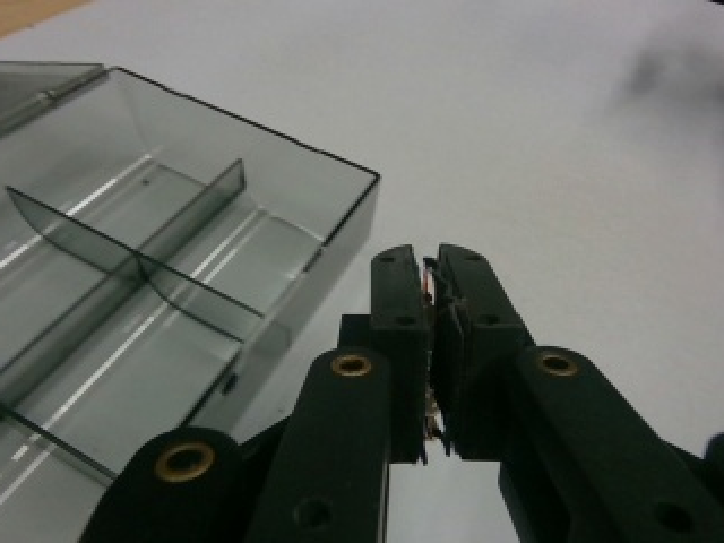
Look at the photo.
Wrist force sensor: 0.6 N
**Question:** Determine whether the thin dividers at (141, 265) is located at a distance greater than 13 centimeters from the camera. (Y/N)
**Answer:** Y

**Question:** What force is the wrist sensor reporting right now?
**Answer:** 0.6 N

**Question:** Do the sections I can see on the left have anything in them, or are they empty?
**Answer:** The sections in view look empty.

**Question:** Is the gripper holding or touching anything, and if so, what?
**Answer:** The black jaws are nearly closed and no clear object is being held between them.

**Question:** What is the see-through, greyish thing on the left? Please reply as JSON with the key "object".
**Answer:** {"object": "clear plastic box with compartments"}

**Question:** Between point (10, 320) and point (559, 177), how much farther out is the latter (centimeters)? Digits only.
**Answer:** 8.7

